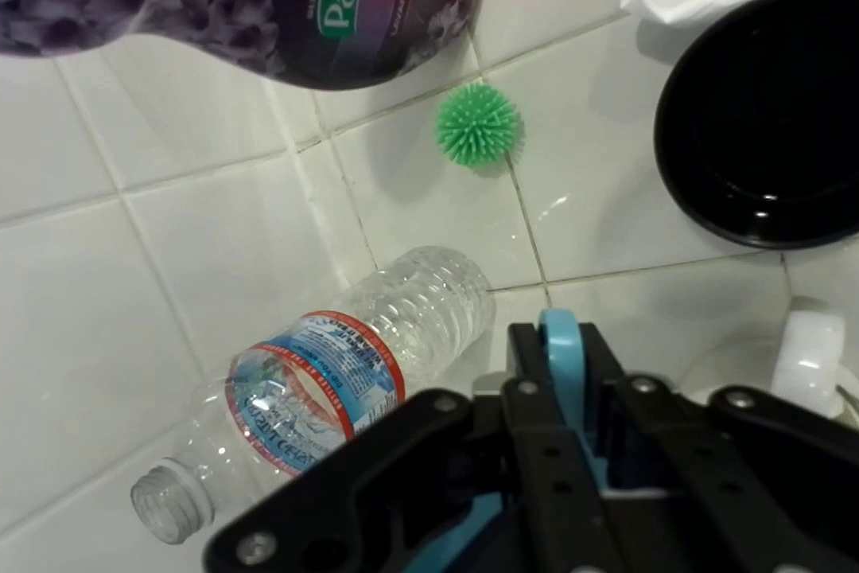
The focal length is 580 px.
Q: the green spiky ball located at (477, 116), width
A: 3.7 centimeters
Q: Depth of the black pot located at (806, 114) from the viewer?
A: 21.4 centimeters
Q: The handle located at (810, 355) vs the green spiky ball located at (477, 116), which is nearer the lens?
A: The handle
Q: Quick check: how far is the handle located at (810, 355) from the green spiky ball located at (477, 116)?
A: 16.4 centimeters
